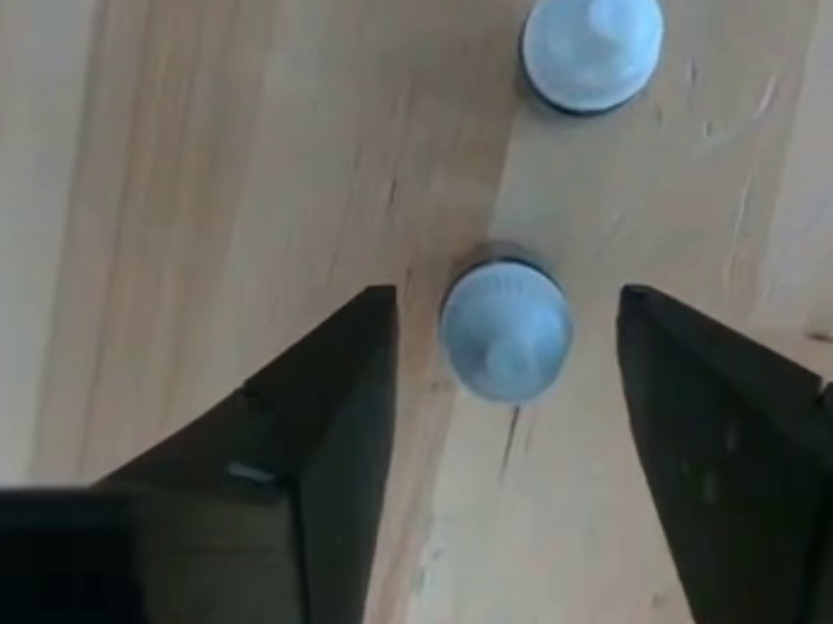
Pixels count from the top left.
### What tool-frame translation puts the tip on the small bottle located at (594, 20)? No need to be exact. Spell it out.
Right by one centimetre, then up by four centimetres, then back by zero centimetres.

